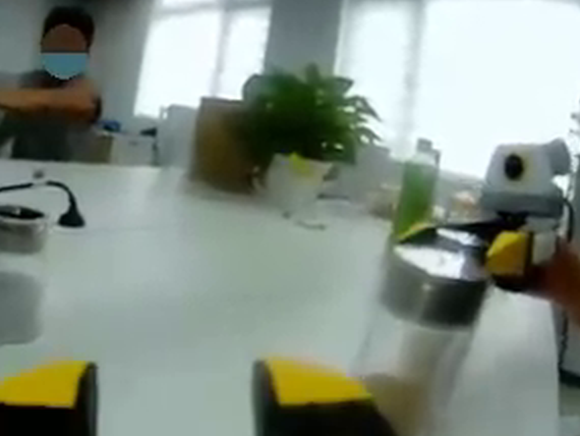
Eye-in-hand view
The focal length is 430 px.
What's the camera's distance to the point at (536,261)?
About 0.293 m.
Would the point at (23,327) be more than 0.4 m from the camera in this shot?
No.
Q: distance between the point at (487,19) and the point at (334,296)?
About 2.459 m.
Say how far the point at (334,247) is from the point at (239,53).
About 3.022 m.
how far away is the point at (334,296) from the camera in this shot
About 0.521 m.
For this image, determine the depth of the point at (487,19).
About 2.242 m.
